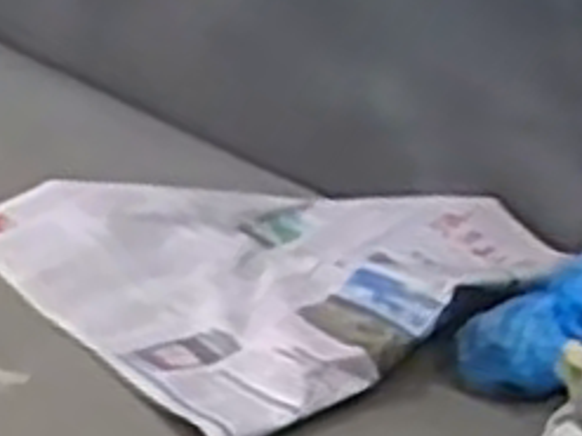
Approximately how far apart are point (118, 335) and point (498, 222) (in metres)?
0.539

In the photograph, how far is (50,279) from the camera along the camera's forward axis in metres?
1.991

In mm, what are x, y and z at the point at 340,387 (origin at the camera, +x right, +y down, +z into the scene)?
(55, 188, 1756)

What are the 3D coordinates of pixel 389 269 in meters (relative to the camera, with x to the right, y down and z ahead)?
(0.125, 0.066, 2.016)

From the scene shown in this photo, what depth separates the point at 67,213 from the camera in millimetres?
2117

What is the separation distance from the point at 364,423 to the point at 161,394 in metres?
0.226

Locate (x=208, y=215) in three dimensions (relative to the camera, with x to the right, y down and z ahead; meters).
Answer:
(-0.111, -0.003, 2.151)

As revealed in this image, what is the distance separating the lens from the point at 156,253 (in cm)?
206.7

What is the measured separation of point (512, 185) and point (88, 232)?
0.685 m

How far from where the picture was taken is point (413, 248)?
2.031 meters

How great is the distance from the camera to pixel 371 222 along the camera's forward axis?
2047 mm

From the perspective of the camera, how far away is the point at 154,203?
2152 mm

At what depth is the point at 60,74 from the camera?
2701mm

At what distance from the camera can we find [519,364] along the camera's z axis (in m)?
1.782

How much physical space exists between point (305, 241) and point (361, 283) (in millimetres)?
153

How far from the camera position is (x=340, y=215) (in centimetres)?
210.9

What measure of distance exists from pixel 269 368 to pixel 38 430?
0.913 feet
